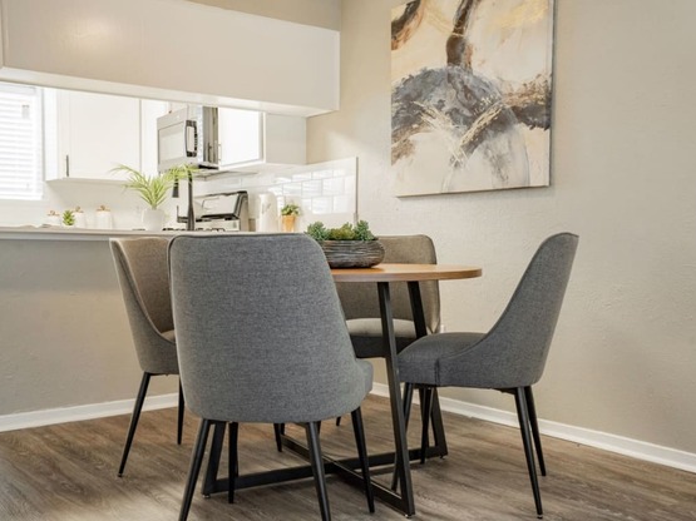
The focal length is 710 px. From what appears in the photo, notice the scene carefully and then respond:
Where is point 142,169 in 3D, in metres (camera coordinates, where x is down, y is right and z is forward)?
(-0.73, -1.65, 5.62)

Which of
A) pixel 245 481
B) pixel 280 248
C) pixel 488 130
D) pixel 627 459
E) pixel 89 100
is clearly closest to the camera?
pixel 280 248

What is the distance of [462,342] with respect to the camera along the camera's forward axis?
2.34 metres

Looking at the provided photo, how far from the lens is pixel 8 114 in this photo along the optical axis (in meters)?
5.57

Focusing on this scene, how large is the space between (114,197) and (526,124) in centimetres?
397

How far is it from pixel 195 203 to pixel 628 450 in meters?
3.89

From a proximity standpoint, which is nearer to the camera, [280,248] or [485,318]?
[280,248]

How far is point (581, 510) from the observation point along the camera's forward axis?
87.6 inches

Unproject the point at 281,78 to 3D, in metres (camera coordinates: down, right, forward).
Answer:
(-1.03, -0.37, 3.96)

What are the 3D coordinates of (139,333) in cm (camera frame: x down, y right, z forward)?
(27, -75, 253)

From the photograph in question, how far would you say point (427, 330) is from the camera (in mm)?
2816

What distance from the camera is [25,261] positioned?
324cm

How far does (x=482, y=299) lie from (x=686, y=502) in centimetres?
136

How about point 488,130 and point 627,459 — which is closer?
point 627,459

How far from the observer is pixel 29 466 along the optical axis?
8.54ft

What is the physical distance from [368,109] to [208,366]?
260 cm

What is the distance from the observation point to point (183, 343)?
1862 mm

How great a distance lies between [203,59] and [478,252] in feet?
5.67

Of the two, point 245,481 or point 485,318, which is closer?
point 245,481

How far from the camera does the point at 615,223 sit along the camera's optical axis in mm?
2865

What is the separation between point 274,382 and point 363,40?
2862 mm

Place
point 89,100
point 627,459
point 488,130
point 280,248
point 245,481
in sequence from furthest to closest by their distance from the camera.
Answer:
point 89,100 → point 488,130 → point 627,459 → point 245,481 → point 280,248

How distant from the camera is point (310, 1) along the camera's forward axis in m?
4.13
